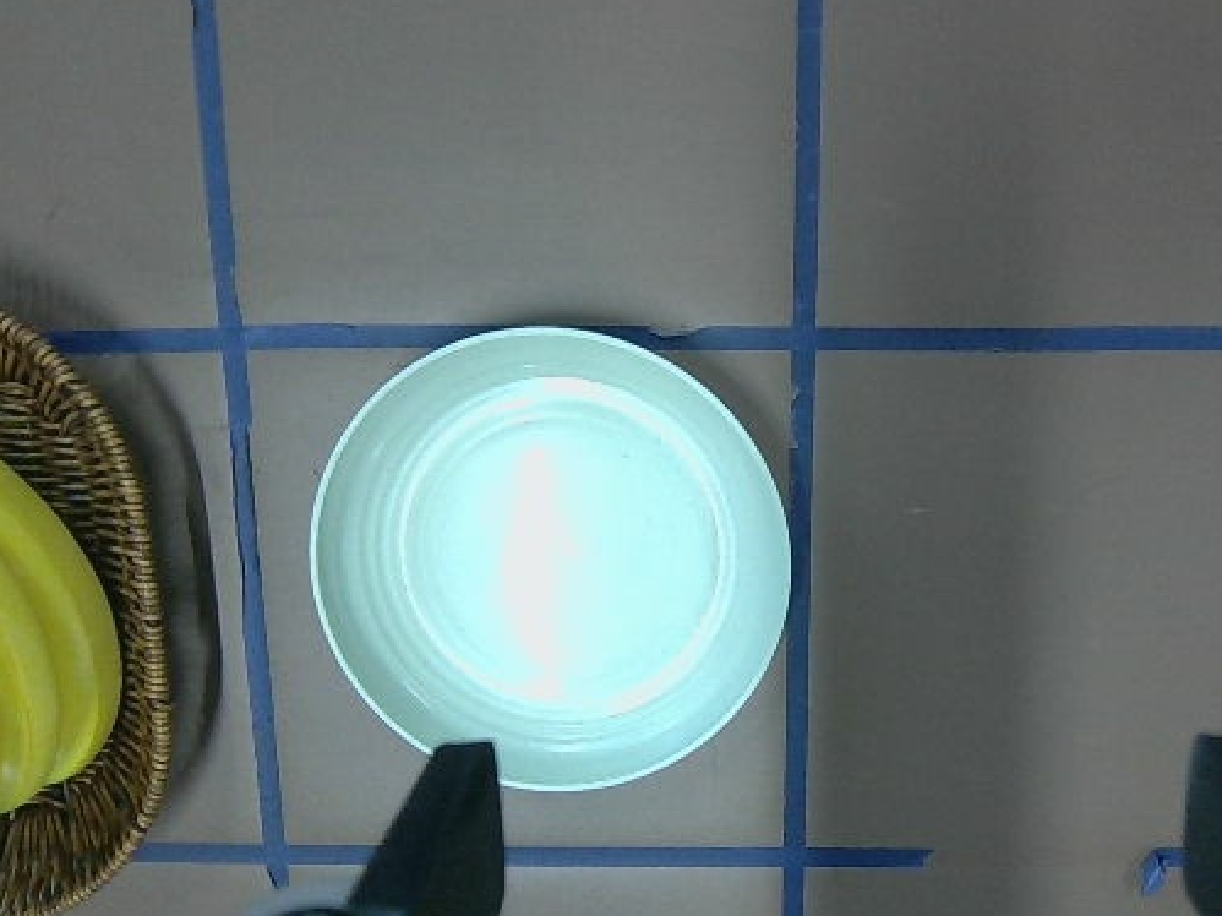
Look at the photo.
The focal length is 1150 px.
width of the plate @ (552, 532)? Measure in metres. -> That'd be about 0.196 metres.
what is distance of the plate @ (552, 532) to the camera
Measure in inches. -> Roughly 19.1 inches from the viewpoint.
